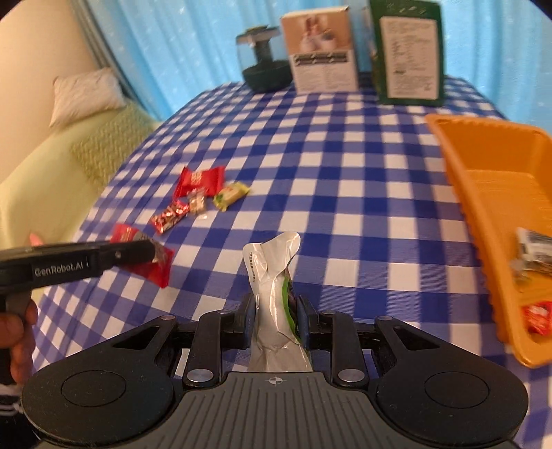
true distance the red bar at (155, 268) to the orange basket at (483, 193): 13.8 in
point (432, 94)–point (236, 158) distance: 14.0 in
the red bar at (155, 268) distance from viewpoint: 8.0 in
shallower of point (432, 94) and the orange basket at (483, 193): The orange basket at (483, 193)
point (291, 318) to point (168, 82) dist: 52.4 in
point (236, 158) depth: 14.5 in
